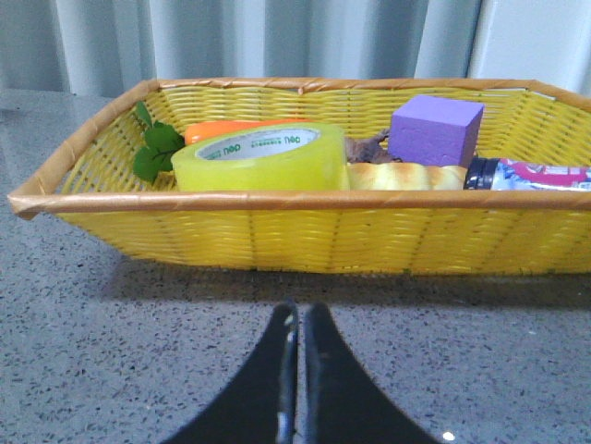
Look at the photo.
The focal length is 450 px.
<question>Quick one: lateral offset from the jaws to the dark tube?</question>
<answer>Right by 14.9 cm</answer>
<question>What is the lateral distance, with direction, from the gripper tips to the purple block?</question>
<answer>Right by 11.2 cm</answer>
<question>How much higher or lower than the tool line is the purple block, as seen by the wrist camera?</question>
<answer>Up by 0.8 cm</answer>
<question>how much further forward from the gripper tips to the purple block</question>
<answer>Approximately 26.0 cm</answer>
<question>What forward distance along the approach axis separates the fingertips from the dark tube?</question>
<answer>Approximately 17.9 cm</answer>
